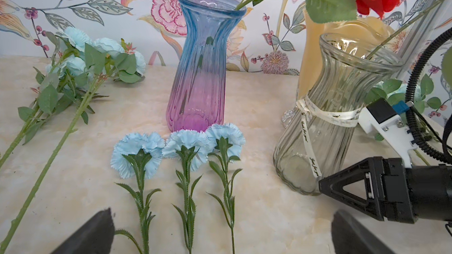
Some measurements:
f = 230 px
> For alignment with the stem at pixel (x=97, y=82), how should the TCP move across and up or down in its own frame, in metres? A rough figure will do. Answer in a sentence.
The in-plane displacement from the gripper axis to the stem at pixel (x=97, y=82) amounts to 0.23 metres left and 0.08 metres down.
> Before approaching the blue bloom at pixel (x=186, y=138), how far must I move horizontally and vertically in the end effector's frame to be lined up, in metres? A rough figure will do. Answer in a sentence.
To center the blue bloom at pixel (x=186, y=138) on the tool axis, the gripper moves 0.05 metres left and 0.11 metres down.
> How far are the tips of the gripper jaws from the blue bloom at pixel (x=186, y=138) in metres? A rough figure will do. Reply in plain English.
Distance from the fingertips to the blue bloom at pixel (x=186, y=138): 0.24 metres.
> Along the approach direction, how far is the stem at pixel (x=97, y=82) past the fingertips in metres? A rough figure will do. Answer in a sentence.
In the pointing direction, the distance still to close between the jaws and the stem at pixel (x=97, y=82) is 0.32 metres.
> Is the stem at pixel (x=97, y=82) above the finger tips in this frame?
Yes.
